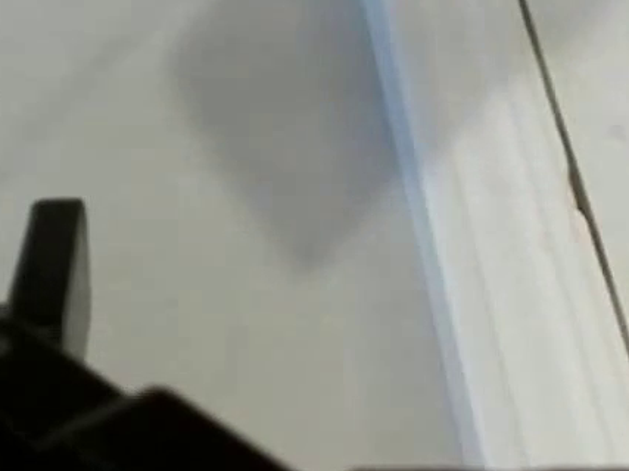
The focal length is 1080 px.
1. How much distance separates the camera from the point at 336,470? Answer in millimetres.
332 mm.
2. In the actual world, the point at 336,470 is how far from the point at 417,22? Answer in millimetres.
183 mm.
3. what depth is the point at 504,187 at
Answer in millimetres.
402 mm.
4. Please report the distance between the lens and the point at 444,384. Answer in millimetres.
359 mm.
